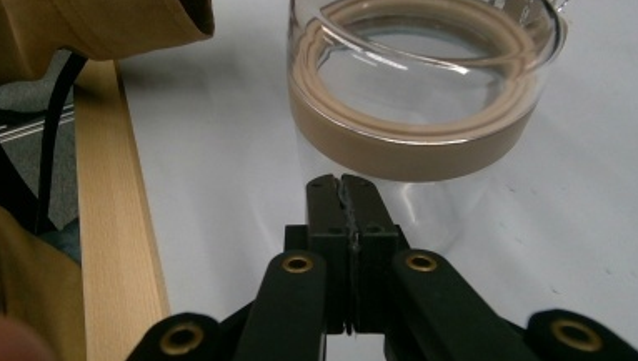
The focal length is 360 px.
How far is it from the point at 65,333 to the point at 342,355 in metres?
0.155

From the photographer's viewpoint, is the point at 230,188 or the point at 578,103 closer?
the point at 230,188

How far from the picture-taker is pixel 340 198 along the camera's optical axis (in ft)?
0.315

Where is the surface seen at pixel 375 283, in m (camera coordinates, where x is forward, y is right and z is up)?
(0.076, 0.012, -0.022)

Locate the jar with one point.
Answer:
(420, 87)

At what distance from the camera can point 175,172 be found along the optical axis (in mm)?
207

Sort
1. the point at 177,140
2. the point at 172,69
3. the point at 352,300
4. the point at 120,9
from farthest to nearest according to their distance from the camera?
the point at 172,69
the point at 177,140
the point at 120,9
the point at 352,300

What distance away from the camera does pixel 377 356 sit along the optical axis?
14.9 cm

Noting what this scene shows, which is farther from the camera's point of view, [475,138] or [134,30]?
[134,30]

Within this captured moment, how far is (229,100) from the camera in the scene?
0.239 meters

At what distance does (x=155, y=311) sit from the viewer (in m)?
0.173

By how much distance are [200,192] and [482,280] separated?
0.486 feet

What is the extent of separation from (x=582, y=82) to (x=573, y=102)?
0.021 meters

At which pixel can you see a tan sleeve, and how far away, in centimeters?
(80, 19), 18.9 centimeters

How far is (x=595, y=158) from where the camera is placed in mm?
201

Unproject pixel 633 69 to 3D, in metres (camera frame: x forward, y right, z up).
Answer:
(0.240, 0.204, 0.072)

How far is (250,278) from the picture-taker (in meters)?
0.170

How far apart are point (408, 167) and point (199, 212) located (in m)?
0.129

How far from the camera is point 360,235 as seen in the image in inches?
3.03
